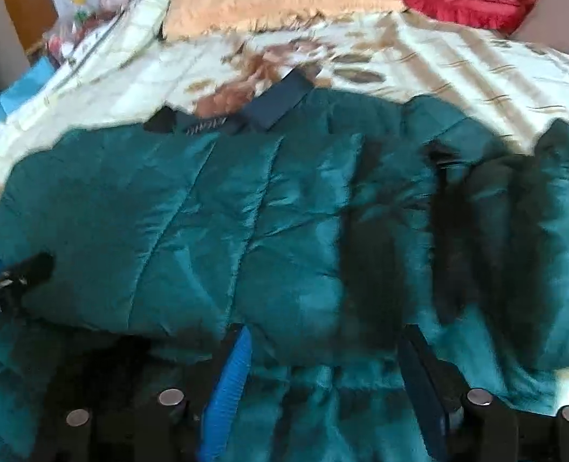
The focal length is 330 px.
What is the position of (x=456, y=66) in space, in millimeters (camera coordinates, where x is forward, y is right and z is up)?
(348, 213, 217)

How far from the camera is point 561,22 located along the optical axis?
0.446m

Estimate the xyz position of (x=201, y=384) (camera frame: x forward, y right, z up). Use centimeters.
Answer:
(8.1, -2.3, -4.0)

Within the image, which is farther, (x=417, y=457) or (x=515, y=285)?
(x=515, y=285)

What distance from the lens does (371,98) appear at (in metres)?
0.251

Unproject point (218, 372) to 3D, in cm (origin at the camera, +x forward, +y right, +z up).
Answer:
(8.6, -1.9, -3.9)

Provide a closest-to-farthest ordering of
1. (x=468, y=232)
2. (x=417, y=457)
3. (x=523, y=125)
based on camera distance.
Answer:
(x=417, y=457)
(x=468, y=232)
(x=523, y=125)

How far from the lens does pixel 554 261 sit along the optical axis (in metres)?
0.112

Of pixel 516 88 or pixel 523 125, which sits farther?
pixel 516 88

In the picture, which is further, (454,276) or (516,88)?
(516,88)

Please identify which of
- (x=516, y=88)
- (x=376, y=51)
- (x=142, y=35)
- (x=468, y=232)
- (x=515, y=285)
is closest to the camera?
(x=515, y=285)

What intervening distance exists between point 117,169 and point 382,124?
19.1 cm

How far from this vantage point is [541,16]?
19.98 inches

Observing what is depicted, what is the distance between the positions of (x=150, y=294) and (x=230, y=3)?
2.880ft

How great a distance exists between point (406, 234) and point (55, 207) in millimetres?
233

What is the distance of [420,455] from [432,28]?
0.678 m

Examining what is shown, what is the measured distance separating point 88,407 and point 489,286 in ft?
0.702

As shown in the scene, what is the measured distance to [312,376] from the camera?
13.8 cm

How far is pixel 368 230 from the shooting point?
0.509ft

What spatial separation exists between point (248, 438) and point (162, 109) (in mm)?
308

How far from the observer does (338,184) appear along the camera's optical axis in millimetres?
179

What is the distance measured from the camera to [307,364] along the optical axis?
0.462 ft

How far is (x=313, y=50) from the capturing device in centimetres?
43.5
